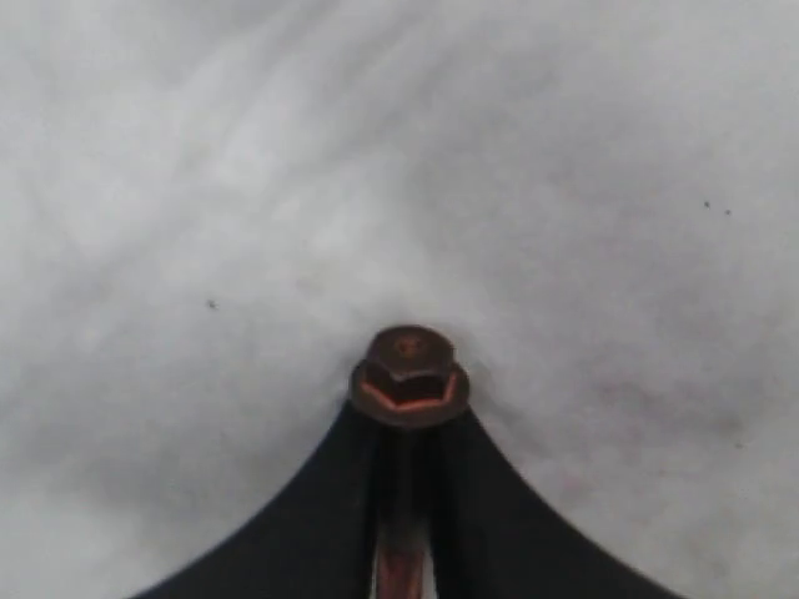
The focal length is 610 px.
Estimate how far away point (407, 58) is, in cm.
10.2
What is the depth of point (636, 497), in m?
0.13
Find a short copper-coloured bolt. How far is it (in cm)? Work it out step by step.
Pixel: (408, 383)
Edges: (351, 377), (467, 377)
Size in pixels = 467 - 351 = 116 px
Real size ≈ 2.0 cm
Distance = focal length × real size / size in pixels = 610 × 2.0 / 116 = 10.5 cm
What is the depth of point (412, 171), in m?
0.11
